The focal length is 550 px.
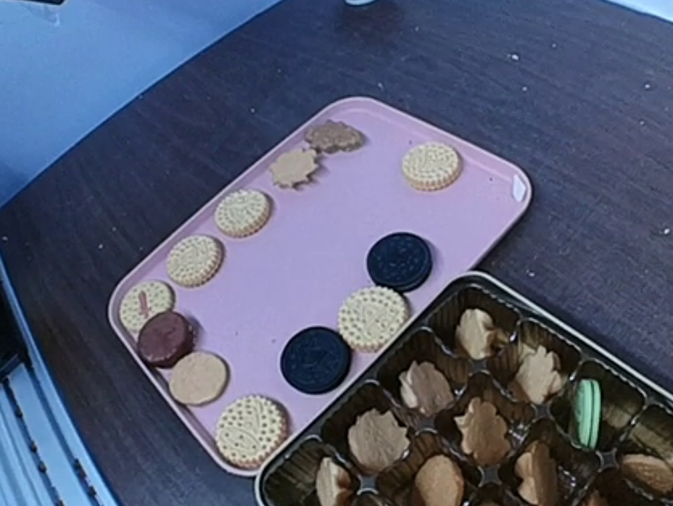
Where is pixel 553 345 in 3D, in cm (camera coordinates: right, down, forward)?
(11.9, 5.1, 28.3)

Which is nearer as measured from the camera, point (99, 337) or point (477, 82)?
point (99, 337)

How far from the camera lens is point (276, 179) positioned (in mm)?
461

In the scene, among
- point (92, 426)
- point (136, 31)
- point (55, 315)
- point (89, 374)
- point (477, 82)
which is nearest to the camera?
point (92, 426)

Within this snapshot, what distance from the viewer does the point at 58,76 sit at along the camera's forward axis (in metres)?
0.619

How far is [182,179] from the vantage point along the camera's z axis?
520 mm

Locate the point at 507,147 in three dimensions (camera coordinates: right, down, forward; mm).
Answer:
(144, -89, 439)

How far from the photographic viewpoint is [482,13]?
57.7 centimetres

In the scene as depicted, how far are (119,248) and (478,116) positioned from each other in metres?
0.351

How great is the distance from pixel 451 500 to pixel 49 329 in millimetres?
379

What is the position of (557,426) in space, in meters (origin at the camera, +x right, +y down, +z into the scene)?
(0.111, 0.088, 0.251)

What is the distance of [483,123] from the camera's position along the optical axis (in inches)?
18.28

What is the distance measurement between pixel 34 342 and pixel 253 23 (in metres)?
0.487

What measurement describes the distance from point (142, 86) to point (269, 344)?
0.493m

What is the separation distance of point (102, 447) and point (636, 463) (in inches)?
13.90

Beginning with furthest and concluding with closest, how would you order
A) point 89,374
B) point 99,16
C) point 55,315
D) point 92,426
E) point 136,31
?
1. point 136,31
2. point 99,16
3. point 55,315
4. point 89,374
5. point 92,426

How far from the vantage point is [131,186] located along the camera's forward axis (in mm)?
537

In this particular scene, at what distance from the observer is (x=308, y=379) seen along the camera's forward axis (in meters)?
0.347

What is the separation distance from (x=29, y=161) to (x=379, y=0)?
506 mm

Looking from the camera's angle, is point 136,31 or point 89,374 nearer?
point 89,374

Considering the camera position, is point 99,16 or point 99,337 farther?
point 99,16

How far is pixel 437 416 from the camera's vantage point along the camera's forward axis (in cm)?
27.7

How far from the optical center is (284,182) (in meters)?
0.457
